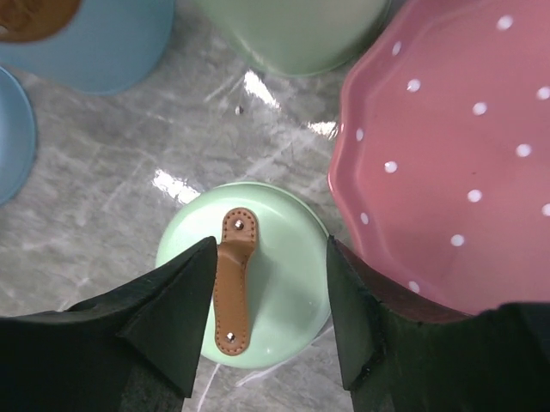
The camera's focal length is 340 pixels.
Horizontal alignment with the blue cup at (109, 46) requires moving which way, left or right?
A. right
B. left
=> B
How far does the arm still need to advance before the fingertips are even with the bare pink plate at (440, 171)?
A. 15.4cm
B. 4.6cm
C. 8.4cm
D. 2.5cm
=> B
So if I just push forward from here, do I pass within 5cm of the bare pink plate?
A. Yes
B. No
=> B
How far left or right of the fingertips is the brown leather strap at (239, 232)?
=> Left by 1.8cm.
